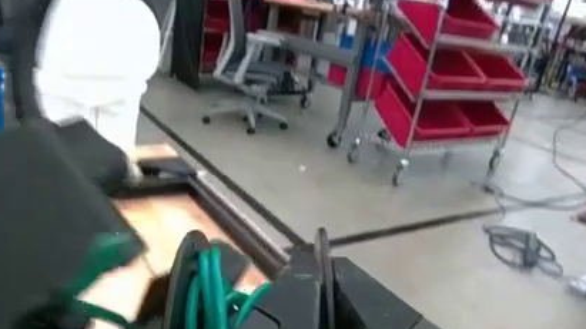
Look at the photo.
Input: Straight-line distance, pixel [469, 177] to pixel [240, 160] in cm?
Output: About 167 cm
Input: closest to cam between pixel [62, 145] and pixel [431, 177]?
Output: Pixel [62, 145]
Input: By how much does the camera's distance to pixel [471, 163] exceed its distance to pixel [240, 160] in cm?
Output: About 74 cm
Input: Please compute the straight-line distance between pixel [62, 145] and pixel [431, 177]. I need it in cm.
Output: About 331 cm
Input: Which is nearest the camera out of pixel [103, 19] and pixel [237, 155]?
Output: Pixel [103, 19]
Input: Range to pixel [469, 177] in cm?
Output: About 337 cm
